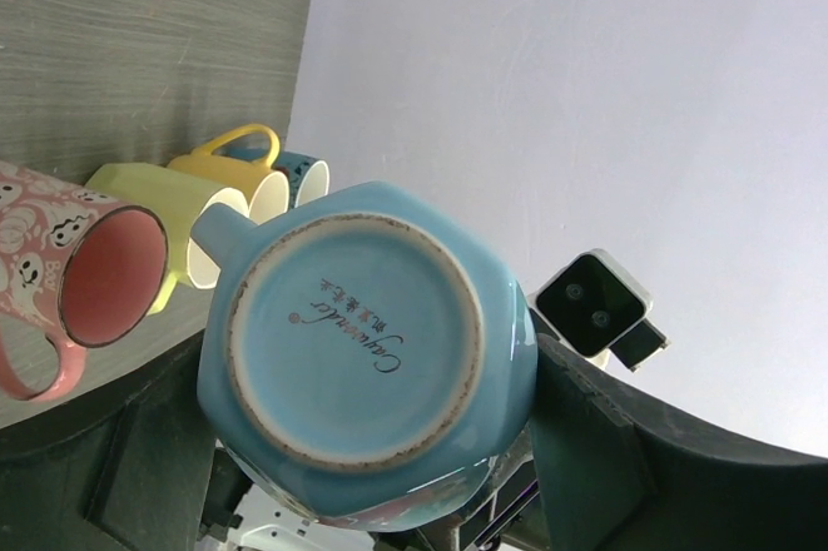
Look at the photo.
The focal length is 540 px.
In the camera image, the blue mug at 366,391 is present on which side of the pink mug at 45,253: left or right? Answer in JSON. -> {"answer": "right"}
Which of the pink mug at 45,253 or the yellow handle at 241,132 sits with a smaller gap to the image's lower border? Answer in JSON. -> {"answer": "the pink mug"}
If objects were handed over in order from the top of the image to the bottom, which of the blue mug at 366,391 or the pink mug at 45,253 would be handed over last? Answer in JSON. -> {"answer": "the blue mug"}
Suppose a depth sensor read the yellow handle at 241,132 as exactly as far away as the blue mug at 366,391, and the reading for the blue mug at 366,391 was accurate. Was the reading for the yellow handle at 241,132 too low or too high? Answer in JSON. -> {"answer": "too low"}
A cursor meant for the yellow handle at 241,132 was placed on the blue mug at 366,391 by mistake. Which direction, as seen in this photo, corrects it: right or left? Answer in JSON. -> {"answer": "left"}
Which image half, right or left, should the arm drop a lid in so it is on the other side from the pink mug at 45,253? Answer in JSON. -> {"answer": "right"}
